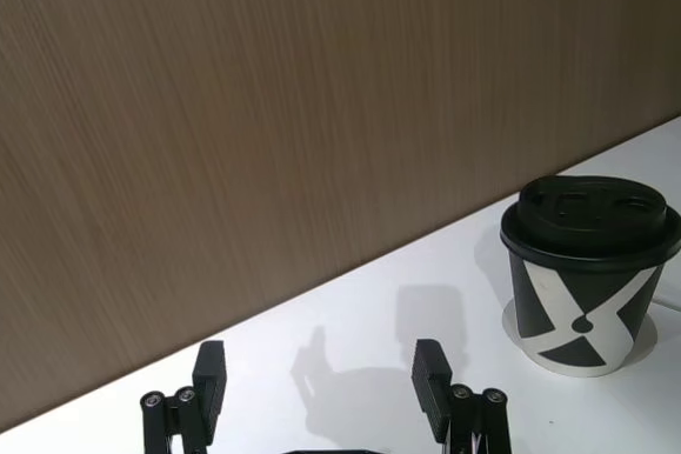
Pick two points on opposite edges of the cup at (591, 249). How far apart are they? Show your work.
Real span ≈ 12.1 cm
Opposite edges: (591, 177), (591, 375)
Apparent span = 375 − 177 = 198 px
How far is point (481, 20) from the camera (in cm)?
41.5
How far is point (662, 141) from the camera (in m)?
0.561
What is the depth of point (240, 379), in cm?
35.9
